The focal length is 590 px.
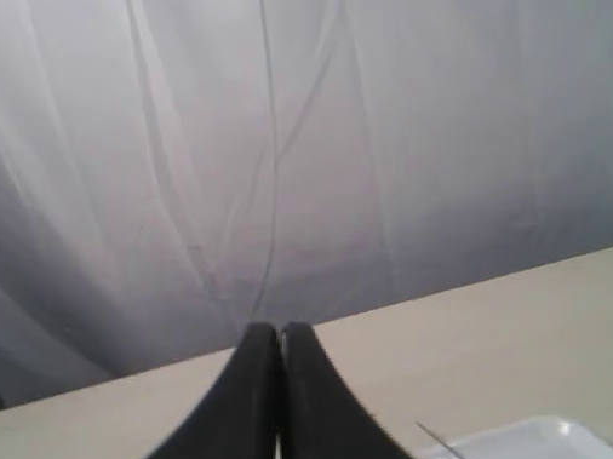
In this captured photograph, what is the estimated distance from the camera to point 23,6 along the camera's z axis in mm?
703

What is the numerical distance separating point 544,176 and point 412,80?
265mm

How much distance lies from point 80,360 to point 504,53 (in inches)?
30.38

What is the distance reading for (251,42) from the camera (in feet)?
2.52

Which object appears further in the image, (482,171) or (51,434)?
(482,171)

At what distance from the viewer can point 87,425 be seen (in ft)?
2.05

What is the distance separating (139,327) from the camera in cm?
86.1

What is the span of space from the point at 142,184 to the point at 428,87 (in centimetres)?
41.9

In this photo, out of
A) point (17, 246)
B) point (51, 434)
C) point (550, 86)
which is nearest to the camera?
point (51, 434)

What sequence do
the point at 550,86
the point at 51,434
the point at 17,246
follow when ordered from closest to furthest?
the point at 51,434 < the point at 17,246 < the point at 550,86

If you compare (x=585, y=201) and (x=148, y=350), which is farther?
(x=585, y=201)

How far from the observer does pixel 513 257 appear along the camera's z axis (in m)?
0.96

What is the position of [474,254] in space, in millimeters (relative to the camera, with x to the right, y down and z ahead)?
(259, 39, 943)

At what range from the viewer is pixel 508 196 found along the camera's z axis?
92.4cm

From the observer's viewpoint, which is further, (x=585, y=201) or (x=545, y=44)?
(x=585, y=201)

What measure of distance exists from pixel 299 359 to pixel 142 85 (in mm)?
719

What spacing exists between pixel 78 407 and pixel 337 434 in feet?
2.16

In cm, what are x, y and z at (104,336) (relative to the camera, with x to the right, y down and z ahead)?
(-29.7, 15.6, 87.2)

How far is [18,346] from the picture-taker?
2.876 ft

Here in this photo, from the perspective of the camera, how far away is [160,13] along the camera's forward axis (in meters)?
0.73

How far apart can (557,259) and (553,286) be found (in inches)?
8.17

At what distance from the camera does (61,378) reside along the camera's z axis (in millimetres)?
902

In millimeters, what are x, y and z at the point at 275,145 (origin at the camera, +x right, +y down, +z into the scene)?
(-43, -115, 815)
